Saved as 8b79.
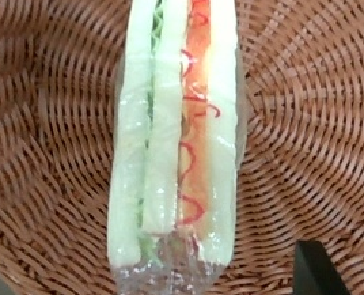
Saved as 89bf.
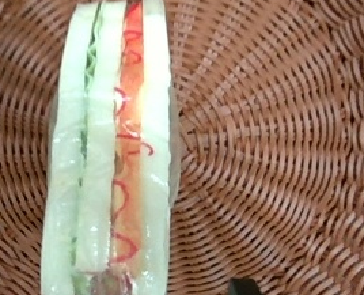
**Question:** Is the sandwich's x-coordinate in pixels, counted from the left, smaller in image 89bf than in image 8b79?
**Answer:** yes

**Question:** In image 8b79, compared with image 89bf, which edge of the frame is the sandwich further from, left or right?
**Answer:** left

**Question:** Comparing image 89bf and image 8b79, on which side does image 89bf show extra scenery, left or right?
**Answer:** right

